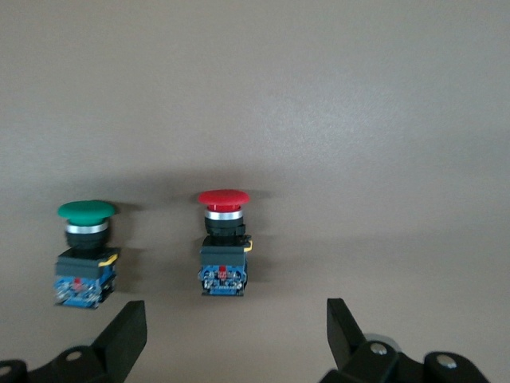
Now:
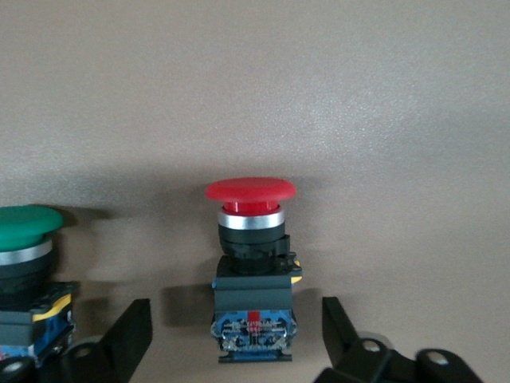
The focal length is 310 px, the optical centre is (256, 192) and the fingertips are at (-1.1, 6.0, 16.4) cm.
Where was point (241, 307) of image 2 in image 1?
[215, 264]
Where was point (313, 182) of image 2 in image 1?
[264, 193]
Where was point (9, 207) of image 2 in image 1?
[82, 201]
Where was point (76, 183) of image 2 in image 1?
[120, 188]
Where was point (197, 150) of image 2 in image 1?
[194, 167]
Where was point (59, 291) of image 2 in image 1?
[110, 252]
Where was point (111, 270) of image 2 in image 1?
[140, 242]
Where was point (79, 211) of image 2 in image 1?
[122, 205]
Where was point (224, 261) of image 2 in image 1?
[207, 238]
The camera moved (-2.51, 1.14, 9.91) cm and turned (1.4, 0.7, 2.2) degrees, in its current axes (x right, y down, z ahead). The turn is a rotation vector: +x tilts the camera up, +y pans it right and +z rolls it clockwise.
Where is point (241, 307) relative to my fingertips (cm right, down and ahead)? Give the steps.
Same point in image 1: (215, 264)
Lens distortion: small
Corrected for the turn = (215, 264) rotated by (-1.4, -0.7, -2.2) degrees = (214, 274)
Shift in y = 274 - 307 = -33 px
Pixels from centre = 274 - 192 = 82 px
Depth = (focal length * move down - pixels from centre * move ahead) / shift = (310 * 1.14 - 82 * 9.91) / (-33) = (353.4 - 812.62) / (-33) = -459.22 / (-33) = 13.9 cm
Right of the camera = (x - centre x) * depth / focal length = (241 - 256) * 13.9 / 310 = -0.7 cm
Down from the camera = (y - centre y) * depth / focal length = (307 - 192) * 13.9 / 310 = 5.2 cm
Offset = (right, down, depth) - fingertips = (-0.7, 5.2, 13.9) - (-1.1, 6.0, 16.4) = (0.4, -0.8, -2.5) cm
Between the fingers? maybe
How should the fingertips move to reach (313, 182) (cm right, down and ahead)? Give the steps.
Same point in image 1: (264, 193)
Lens distortion: small
Corrected for the turn = (264, 193) rotated by (-1.4, -0.7, -2.2) degrees = (260, 200)
Shift in x = 260 - 313 = -53 px
Pixels from centre = 260 - 256 = 4 px
Depth = (focal length * move right - pixels from centre * move ahead) / shift = (310 * (-2.51) - 4 * 9.91) / (-53) = (-778.1 - 39.64) / (-53) = -817.74 / (-53) = 15.4 cm
Right of the camera = (x - centre x) * depth / focal length = (313 - 256) * 15.4 / 310 = 2.8 cm
Down from the camera = (y - centre y) * depth / focal length = (182 - 192) * 15.4 / 310 = -0.5 cm
Offset = (right, down, depth) - fingertips = (2.8, -0.5, 15.4) - (-1.1, 6.0, 16.4) = (3.9, -6.5, -1.0) cm
Between the fingers? no
